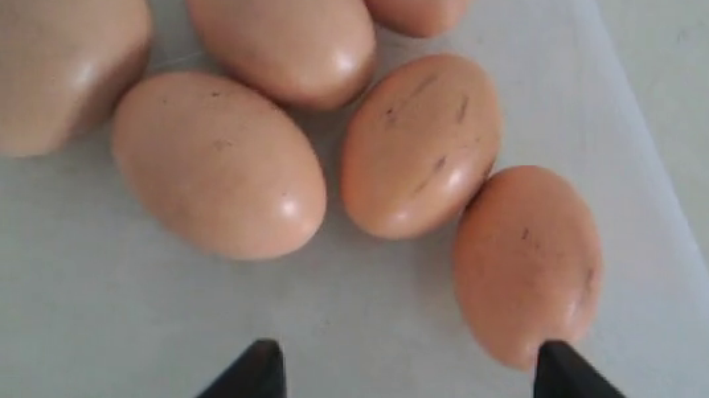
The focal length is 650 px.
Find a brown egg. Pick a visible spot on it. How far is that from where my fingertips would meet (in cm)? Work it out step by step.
Where the fingertips would meet: at (418, 386), depth ≈ 12.0 cm
Brown egg: at (216, 160), depth ≈ 15.4 cm
Ahead = object depth - fingertip depth = 15.4 - 12.0 = 3.4 cm
Right of the fingertips ≈ -4.8 cm
Down from the fingertips ≈ -4.4 cm
Total distance = sqrt(ahead^2 + right^2 + down^2) = sqrt(3.4^2 + (-4.8)^2 + (-4.4)^2) = 7.3 cm
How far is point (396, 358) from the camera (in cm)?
20.4
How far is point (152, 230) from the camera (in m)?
0.192
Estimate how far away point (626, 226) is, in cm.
23.0
